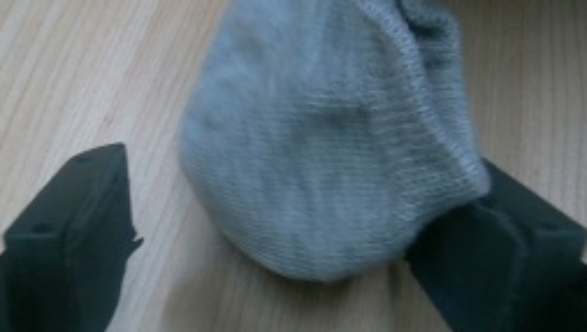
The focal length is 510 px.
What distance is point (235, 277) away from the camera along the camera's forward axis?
0.11 metres

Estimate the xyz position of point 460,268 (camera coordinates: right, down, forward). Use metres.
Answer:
(0.027, 0.017, 0.084)

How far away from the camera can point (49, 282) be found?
2.66 inches

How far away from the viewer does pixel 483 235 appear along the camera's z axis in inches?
3.09

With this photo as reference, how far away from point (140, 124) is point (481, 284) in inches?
3.71

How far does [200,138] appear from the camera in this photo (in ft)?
0.33

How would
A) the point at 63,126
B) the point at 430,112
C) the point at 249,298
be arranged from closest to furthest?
the point at 430,112, the point at 249,298, the point at 63,126

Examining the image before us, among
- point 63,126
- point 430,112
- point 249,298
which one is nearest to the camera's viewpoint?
point 430,112

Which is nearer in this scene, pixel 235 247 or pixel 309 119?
pixel 309 119

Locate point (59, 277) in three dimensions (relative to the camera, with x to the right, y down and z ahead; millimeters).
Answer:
(-33, 16, 68)

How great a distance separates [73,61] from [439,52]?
0.11m

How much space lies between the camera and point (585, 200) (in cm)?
11.4

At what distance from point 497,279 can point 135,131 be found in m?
0.10

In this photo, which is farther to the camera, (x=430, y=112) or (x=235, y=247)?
(x=235, y=247)

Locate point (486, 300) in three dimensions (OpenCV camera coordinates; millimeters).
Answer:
(28, 20, 78)

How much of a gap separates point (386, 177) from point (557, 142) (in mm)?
59

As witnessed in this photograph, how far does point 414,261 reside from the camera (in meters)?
0.10

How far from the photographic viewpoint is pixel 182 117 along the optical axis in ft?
0.44

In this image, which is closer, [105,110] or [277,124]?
[277,124]

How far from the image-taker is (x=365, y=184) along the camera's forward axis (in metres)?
0.09

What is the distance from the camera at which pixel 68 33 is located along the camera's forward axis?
0.505 ft
